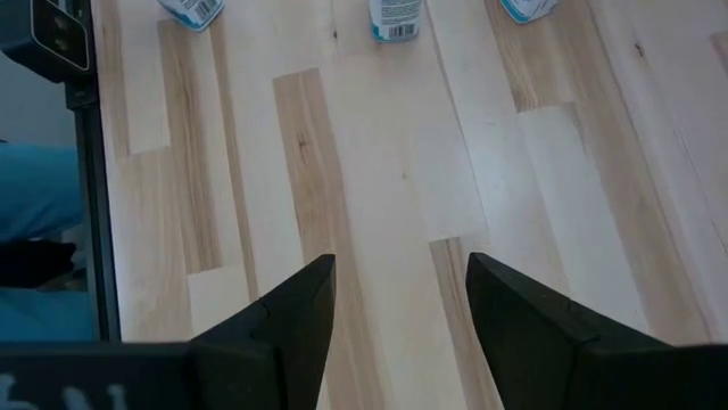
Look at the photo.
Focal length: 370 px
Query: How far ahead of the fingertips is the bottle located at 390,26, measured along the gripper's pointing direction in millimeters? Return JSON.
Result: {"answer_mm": 203}
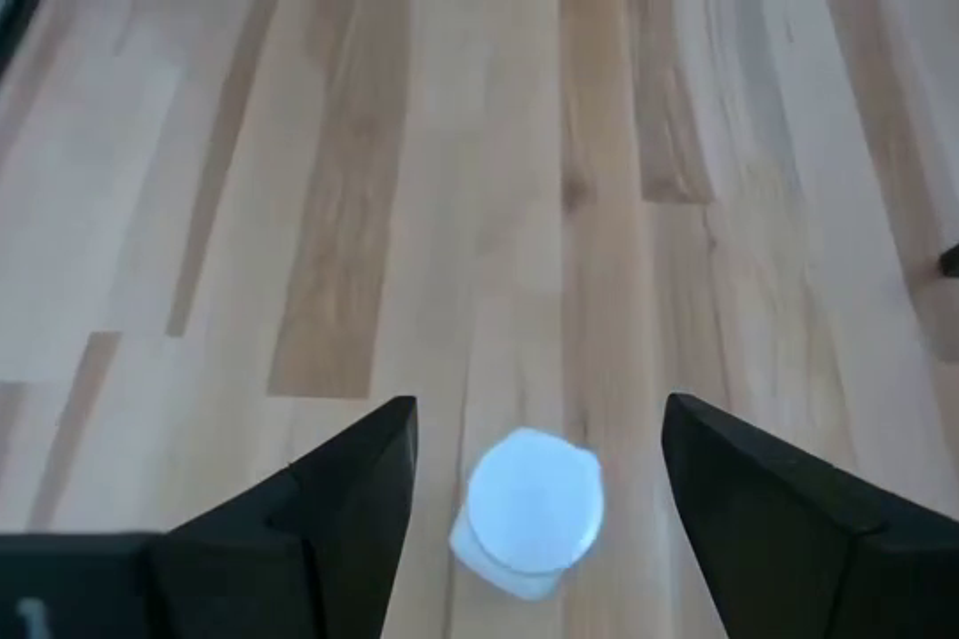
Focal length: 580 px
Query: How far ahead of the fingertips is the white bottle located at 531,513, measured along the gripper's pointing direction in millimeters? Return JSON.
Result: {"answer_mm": 37}
